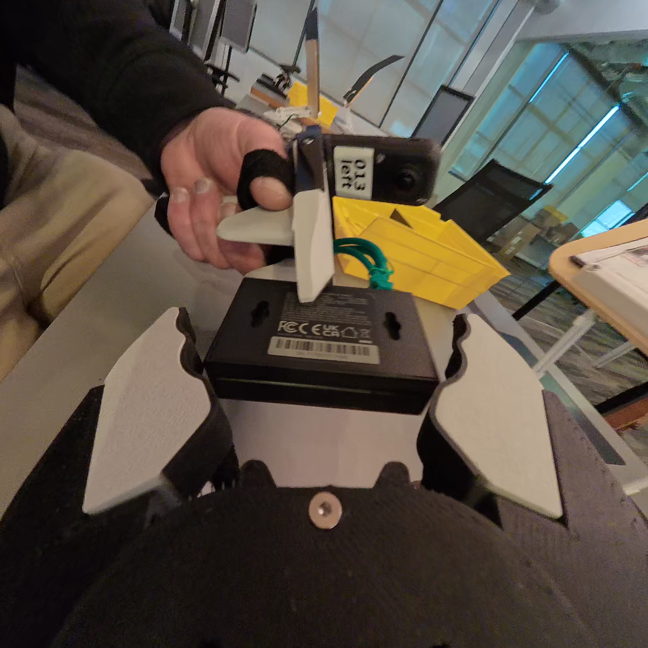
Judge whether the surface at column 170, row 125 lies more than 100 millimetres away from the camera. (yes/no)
yes

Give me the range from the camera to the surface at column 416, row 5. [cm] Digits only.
353.9

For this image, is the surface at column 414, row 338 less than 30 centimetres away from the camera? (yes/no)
yes

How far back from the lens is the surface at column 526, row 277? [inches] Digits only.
186.9

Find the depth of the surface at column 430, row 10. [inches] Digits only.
141.3

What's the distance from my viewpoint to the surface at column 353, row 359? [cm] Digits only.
10.1

